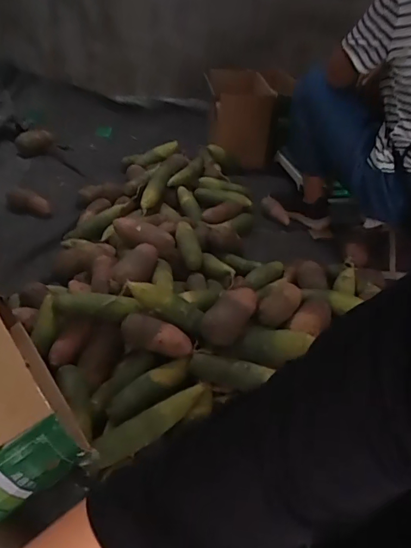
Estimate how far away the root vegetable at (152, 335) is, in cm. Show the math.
Edges: (120, 328), (192, 343)
Physical size: about 14.2 cm
Apparent size = sqrt((192 - 120)^2 + (343 - 328)^2) = 74 px
Focal length: about 430 px
Distance from the camera = focal length * physical size / apparent size = 430 * 14.2 / 74 = 82.5 cm
